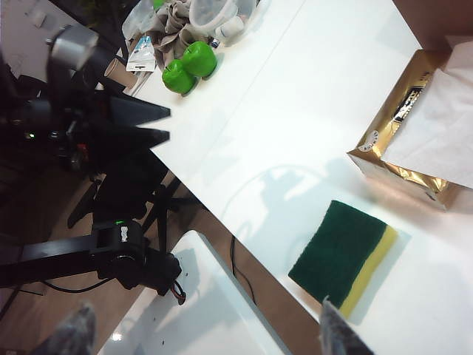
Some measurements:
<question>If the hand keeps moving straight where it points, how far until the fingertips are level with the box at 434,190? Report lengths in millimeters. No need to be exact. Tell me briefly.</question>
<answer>Close to 181 millimetres.</answer>
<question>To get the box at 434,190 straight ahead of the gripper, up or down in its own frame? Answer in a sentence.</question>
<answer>You'd move down.</answer>
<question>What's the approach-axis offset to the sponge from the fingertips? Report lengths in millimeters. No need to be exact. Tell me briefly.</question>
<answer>Something like 185 millimetres.</answer>
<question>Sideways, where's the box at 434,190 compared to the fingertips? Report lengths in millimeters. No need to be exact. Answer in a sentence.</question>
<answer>It comes to 170 millimetres right.</answer>
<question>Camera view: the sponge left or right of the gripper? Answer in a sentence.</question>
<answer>I'd say right.</answer>
